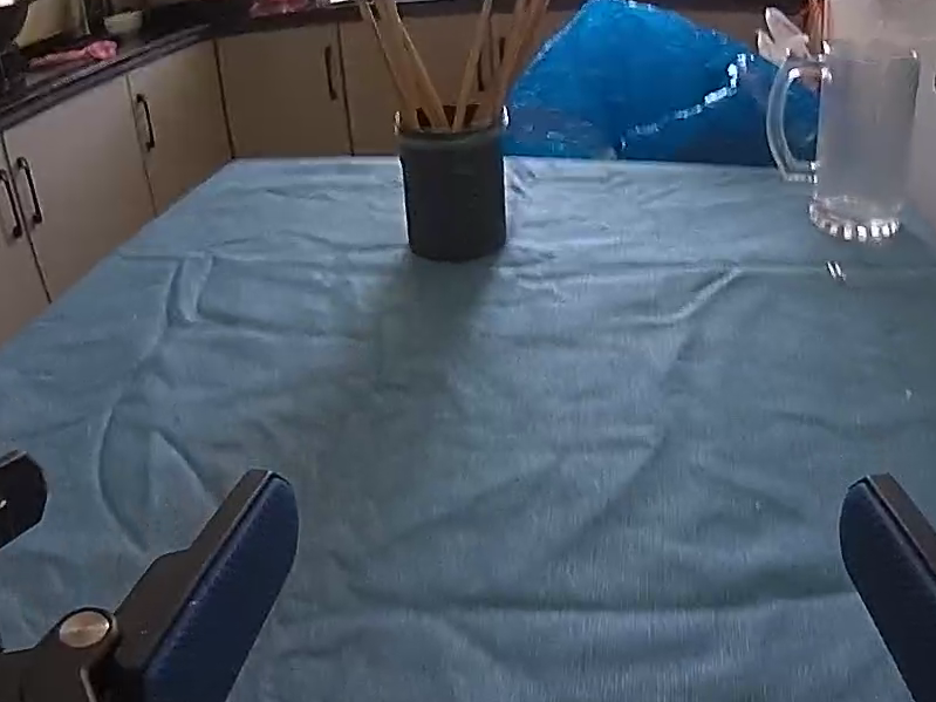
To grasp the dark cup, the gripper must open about 0.07 m.
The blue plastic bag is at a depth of 0.93 m.
